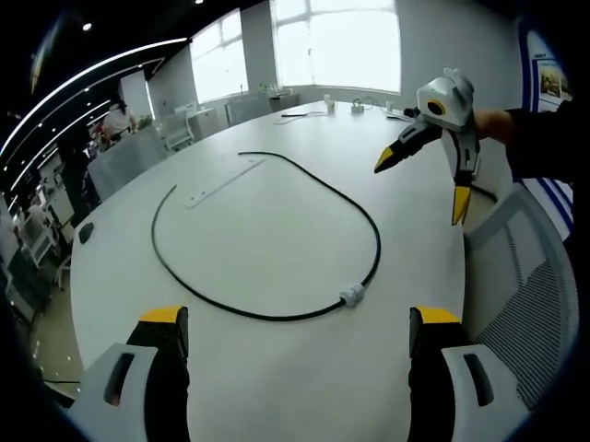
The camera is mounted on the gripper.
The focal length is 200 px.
depth difference (the point at (320,69) farther than the point at (307,239)): 173 cm
Euclidean the point at (165,89)–the point at (174,323): 672 cm
gland (x, y): (351,296)
